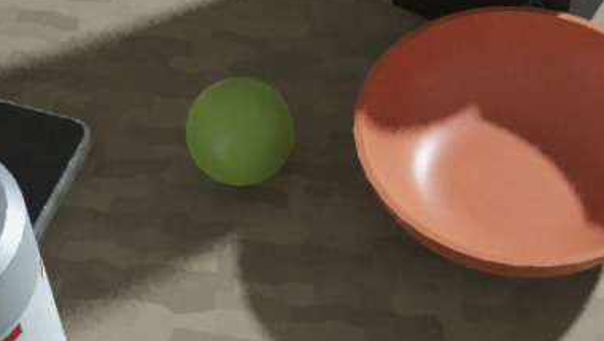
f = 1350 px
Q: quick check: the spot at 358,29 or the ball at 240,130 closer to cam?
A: The ball at 240,130
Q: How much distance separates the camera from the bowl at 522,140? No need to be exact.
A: Approx. 56 centimeters
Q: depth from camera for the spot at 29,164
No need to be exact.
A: Approx. 55 centimeters
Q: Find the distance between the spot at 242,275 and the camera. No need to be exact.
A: Approx. 52 centimeters
